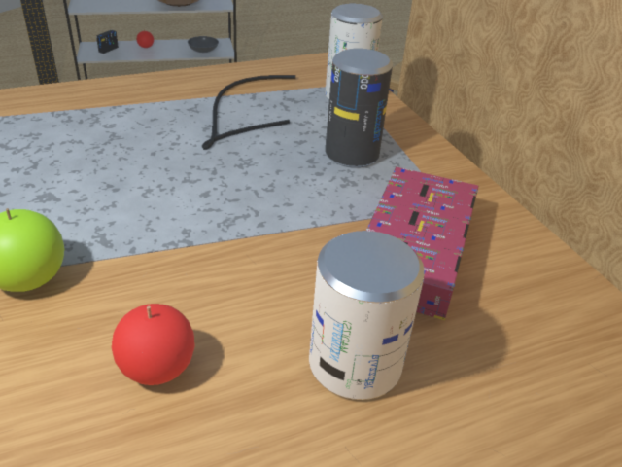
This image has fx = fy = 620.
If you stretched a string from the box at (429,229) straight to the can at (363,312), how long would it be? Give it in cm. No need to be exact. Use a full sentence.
The distance separating the box at (429,229) and the can at (363,312) is roughly 20 cm.
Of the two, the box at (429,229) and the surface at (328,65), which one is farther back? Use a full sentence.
In this photo, of the box at (429,229) and the surface at (328,65), the more distant one is the surface at (328,65).
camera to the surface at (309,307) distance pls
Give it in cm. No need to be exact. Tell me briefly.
The depth of the surface at (309,307) is 54 cm.
